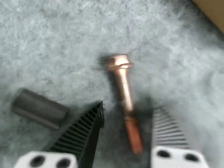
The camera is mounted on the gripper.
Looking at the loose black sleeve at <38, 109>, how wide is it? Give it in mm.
18 mm
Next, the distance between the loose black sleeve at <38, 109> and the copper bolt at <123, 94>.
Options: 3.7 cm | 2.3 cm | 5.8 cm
5.8 cm
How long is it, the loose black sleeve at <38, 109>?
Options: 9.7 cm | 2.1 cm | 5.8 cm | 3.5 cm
3.5 cm
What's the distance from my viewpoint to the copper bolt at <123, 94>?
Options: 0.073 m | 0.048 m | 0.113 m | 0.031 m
0.113 m
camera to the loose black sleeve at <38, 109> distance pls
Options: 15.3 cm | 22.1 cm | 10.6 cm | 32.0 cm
10.6 cm
